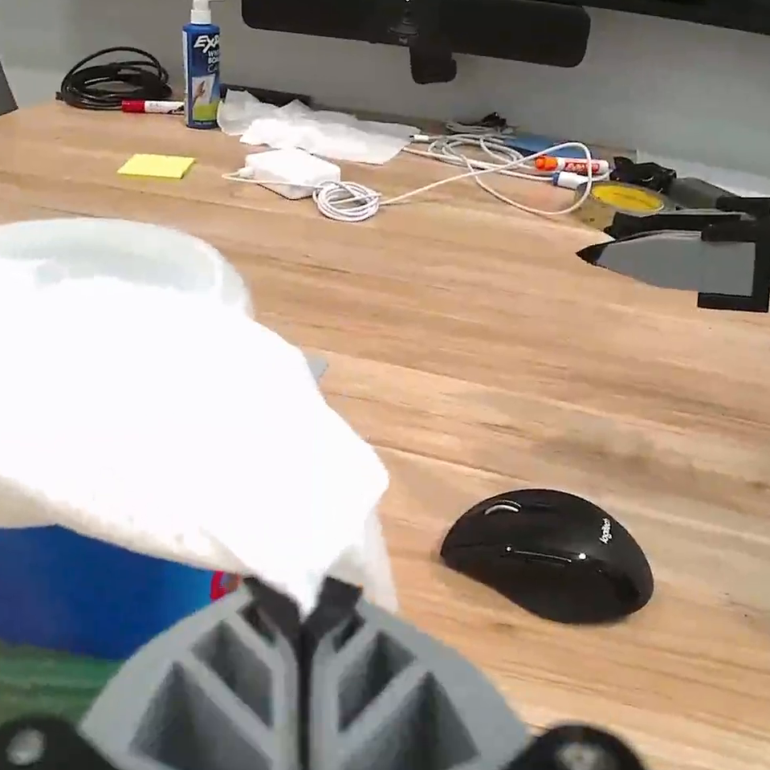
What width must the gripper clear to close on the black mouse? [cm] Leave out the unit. 6.4
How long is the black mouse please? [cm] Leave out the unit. 9.7
